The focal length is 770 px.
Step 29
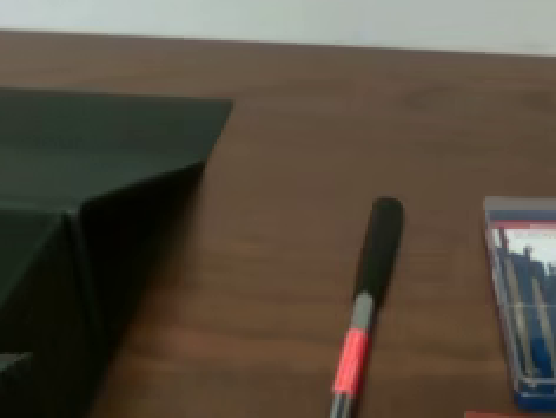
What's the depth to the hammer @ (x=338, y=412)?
11.8 in
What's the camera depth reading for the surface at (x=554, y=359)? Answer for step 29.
12.4 in
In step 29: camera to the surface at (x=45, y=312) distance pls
11.2 in
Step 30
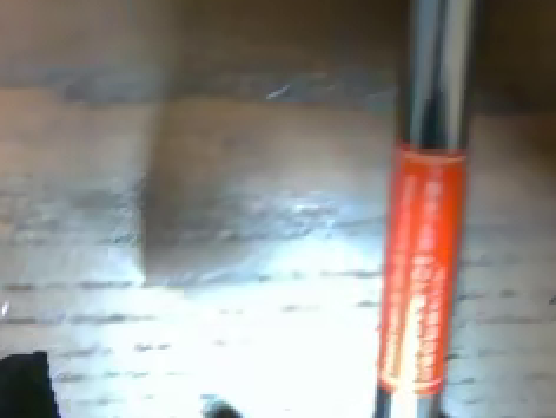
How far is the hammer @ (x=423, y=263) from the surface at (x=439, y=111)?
0.8 in
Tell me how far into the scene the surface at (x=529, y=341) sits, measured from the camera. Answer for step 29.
12.8 in
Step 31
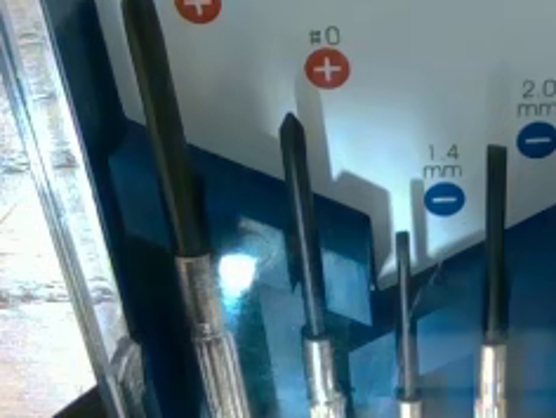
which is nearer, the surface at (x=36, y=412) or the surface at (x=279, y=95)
the surface at (x=279, y=95)
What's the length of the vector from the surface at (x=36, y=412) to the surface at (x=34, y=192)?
1.4 in
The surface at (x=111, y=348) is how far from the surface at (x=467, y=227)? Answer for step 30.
2.4 in
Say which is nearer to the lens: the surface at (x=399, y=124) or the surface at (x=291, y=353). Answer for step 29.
the surface at (x=291, y=353)
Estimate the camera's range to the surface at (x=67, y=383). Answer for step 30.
5.3 in
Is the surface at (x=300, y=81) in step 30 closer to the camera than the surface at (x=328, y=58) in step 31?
no
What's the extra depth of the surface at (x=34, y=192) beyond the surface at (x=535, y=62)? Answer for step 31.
1.2 in
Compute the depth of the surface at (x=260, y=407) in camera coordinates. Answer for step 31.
3.0 in
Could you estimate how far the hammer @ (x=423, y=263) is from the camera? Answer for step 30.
4.0 in
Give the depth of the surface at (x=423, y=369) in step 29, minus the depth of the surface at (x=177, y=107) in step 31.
10.4 in
